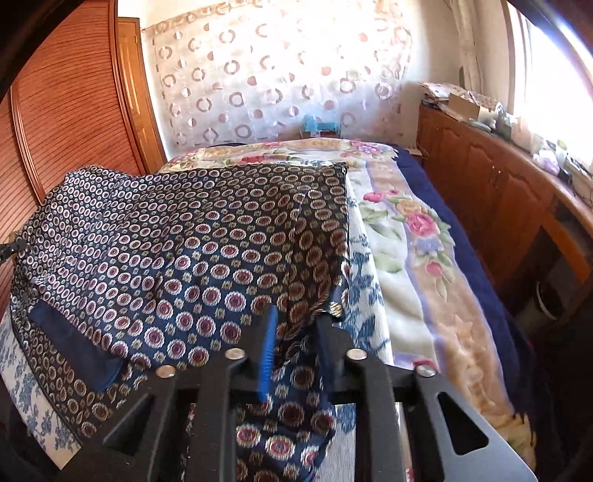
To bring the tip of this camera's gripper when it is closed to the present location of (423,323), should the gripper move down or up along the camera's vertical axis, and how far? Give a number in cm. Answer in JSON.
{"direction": "down", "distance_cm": 11.1}

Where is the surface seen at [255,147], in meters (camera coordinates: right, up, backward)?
(-0.229, 0.609, -1.216)

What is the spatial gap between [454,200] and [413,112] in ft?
2.911

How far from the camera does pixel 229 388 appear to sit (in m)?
0.061

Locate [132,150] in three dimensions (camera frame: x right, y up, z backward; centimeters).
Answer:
(-94.3, 59.1, -97.6)

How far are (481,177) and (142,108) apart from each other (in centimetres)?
257.7

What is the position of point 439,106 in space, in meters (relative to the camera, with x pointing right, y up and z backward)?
(1.024, 1.041, -1.142)

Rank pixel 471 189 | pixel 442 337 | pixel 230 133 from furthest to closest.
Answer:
pixel 230 133, pixel 471 189, pixel 442 337

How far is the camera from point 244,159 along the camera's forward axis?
110.6 centimetres

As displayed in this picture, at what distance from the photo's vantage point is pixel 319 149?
1125 mm

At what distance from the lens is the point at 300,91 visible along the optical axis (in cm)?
149.9

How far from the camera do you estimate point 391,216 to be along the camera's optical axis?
679 mm

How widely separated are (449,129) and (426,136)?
0.367 m

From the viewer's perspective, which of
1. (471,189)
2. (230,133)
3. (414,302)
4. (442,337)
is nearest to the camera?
(442,337)

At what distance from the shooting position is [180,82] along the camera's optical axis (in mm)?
1406

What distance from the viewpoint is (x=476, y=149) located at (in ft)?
2.777

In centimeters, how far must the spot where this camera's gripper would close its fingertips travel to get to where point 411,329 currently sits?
38.3

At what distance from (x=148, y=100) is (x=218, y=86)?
724mm

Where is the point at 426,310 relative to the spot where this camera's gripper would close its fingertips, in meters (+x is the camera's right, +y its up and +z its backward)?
(0.287, -0.091, -0.304)

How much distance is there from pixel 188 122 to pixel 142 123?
1.499 ft

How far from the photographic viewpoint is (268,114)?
164.4 centimetres

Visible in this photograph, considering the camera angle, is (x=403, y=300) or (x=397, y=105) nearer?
(x=403, y=300)

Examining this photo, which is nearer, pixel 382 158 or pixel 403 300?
pixel 403 300

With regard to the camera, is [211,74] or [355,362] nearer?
[355,362]

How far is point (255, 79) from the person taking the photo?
1.430 metres

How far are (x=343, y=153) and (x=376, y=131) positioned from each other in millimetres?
849

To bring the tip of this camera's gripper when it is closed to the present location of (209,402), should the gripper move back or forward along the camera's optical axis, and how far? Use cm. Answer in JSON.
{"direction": "back", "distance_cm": 7.7}
